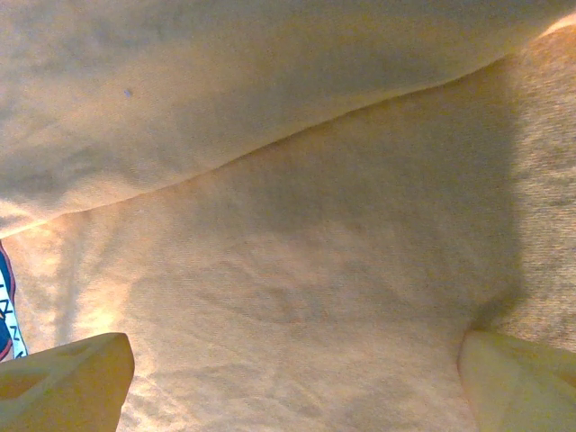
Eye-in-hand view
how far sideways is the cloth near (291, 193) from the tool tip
left: 1 mm
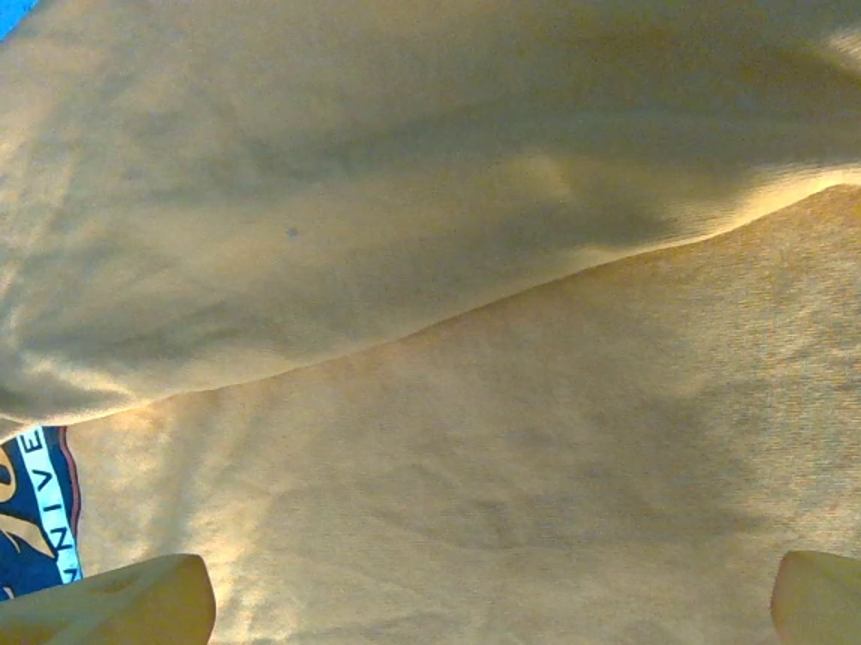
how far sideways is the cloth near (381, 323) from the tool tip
left: 28 mm
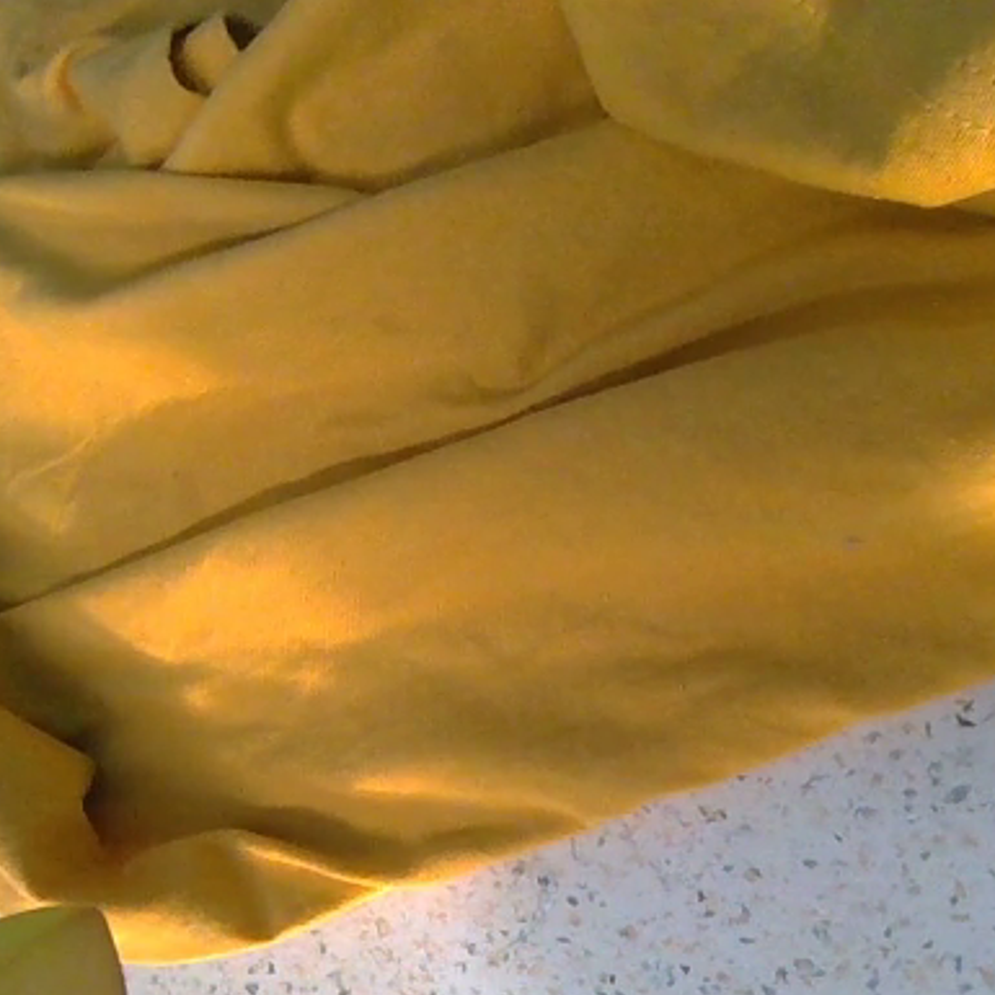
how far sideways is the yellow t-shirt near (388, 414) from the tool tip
left: 47 mm
